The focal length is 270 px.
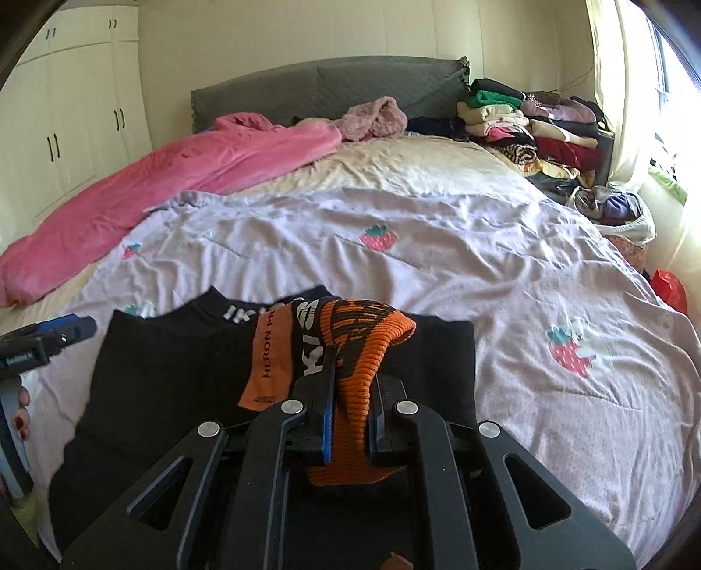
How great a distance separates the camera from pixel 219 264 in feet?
1.207

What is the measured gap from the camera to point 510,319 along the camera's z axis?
248 mm

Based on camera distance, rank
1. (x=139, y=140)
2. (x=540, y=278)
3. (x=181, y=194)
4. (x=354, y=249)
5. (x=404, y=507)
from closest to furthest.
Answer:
1. (x=404, y=507)
2. (x=540, y=278)
3. (x=354, y=249)
4. (x=181, y=194)
5. (x=139, y=140)

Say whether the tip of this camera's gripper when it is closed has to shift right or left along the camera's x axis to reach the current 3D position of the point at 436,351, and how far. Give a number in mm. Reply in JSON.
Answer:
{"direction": "right", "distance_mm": 71}

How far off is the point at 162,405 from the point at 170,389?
1.9 centimetres

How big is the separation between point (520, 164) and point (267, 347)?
5.081ft

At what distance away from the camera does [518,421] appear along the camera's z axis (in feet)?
0.547

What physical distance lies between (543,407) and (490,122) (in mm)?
1567

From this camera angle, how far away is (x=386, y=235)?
39.4cm

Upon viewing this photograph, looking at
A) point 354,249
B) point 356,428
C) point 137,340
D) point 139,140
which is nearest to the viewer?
point 356,428

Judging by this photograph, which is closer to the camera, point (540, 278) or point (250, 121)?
point (540, 278)

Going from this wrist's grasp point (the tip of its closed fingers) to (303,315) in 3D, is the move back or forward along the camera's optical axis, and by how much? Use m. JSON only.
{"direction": "forward", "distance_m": 0.021}

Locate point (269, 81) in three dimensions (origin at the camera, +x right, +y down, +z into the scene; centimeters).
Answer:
(-59.4, -155.0, 152.4)

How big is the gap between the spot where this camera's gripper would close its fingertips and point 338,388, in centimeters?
3.9

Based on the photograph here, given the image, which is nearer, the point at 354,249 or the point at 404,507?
the point at 404,507

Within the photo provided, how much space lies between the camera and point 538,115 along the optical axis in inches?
41.24

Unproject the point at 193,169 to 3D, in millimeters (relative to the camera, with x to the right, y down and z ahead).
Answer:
(-491, -372, 692)

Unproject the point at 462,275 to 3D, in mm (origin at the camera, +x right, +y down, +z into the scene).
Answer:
(142, -15, 313)

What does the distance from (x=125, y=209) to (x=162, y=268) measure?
0.477 m

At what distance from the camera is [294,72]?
4.879ft

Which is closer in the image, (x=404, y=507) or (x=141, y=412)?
(x=404, y=507)

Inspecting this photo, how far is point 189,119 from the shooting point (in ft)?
5.876

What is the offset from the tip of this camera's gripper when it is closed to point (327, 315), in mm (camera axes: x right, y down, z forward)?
(-11, -23, 1)

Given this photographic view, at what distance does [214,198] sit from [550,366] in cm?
81.9

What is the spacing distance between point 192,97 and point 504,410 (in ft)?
8.570

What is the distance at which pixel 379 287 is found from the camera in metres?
0.309

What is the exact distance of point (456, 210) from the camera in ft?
1.485
